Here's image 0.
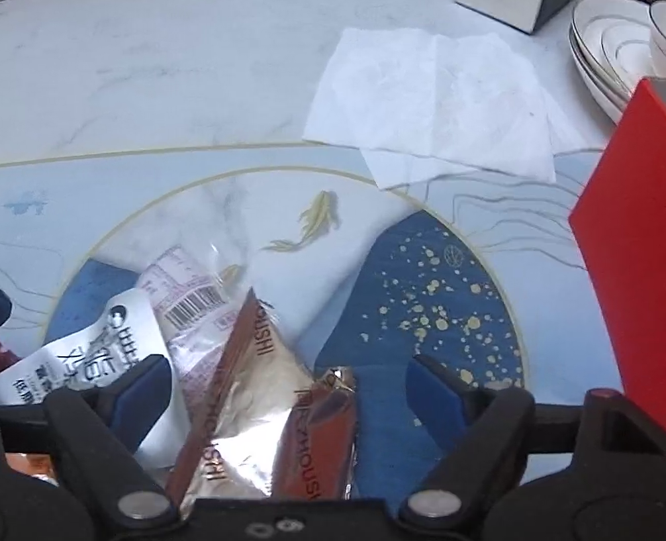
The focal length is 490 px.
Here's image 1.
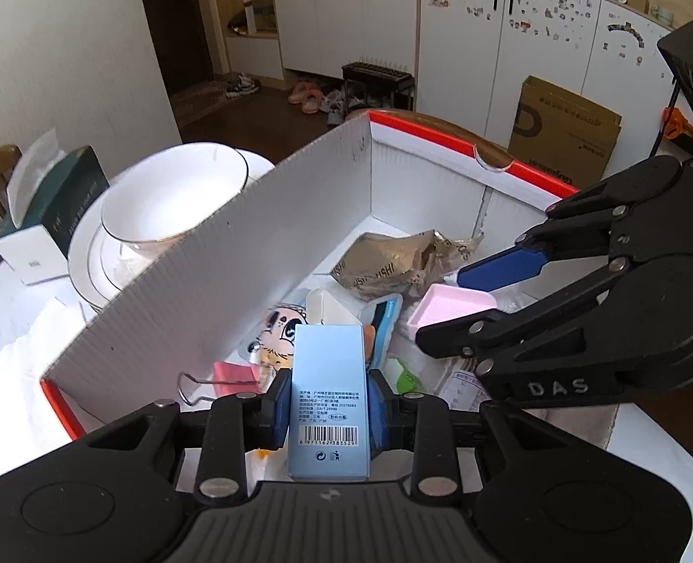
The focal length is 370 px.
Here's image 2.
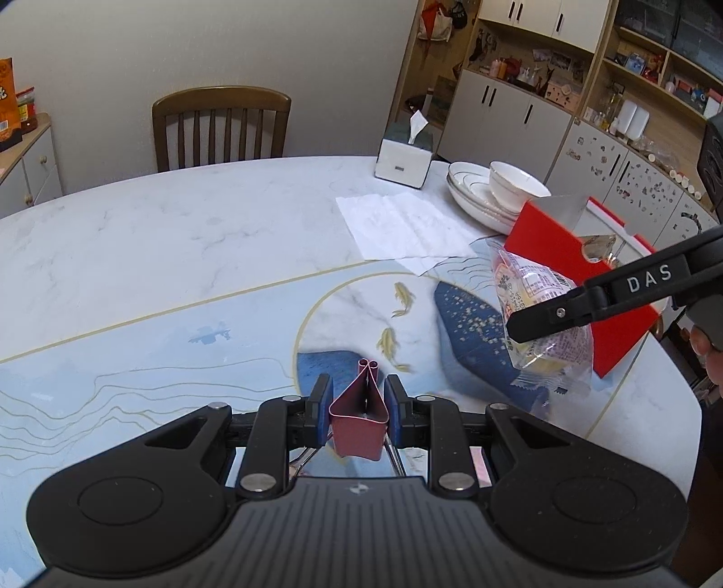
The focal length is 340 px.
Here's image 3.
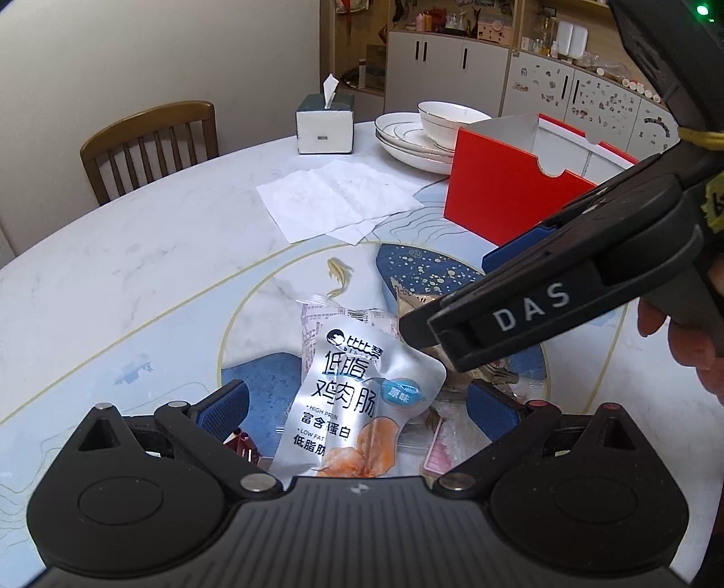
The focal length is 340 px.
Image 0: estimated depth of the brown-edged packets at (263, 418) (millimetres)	159
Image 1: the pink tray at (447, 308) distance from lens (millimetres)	207
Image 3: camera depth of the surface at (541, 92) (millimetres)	1469
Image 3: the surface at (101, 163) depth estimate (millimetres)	766
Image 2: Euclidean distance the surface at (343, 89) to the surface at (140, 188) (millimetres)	980
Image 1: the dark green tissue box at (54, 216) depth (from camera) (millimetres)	275
